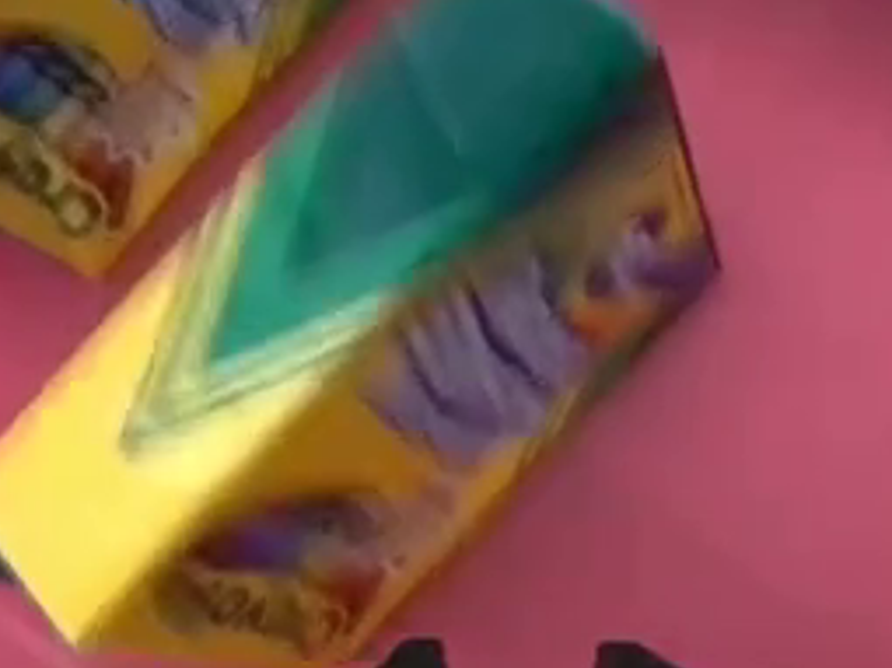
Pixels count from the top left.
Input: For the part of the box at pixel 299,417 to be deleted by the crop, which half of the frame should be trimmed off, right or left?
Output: left
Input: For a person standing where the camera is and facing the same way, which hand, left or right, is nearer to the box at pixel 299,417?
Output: left
